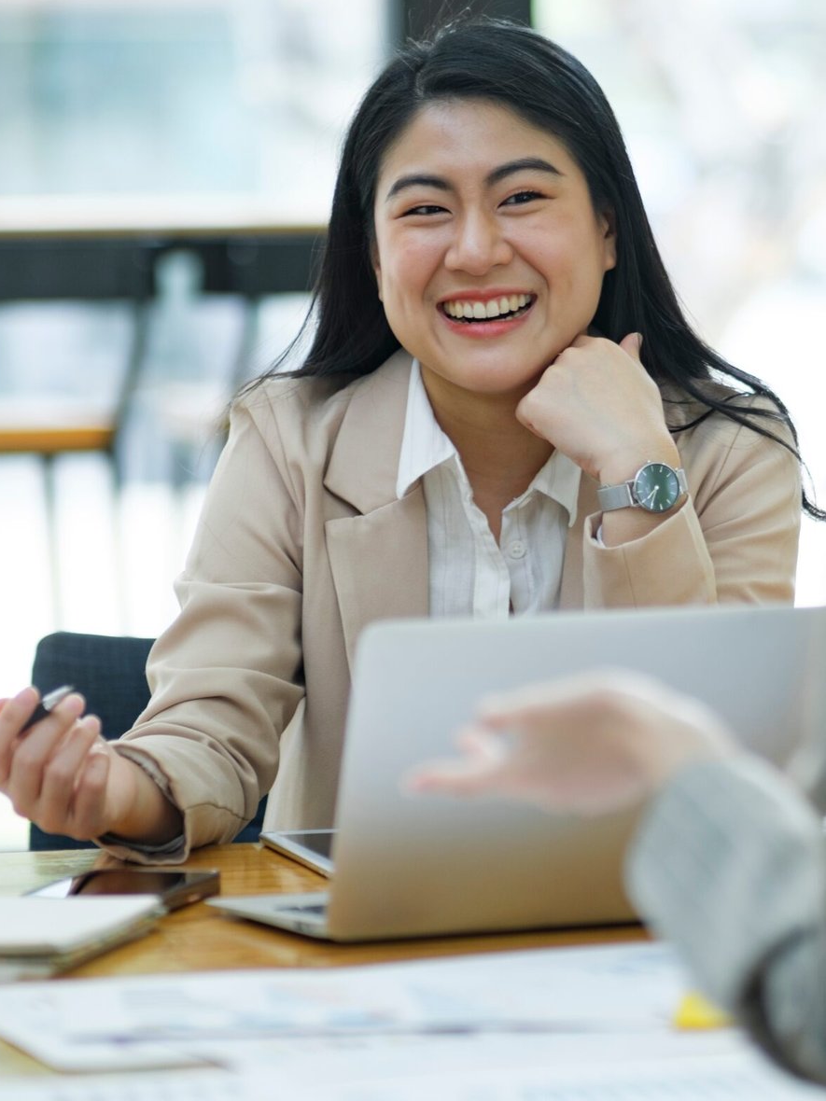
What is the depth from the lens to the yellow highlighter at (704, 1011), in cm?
254.5
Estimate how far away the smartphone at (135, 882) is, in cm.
275.5
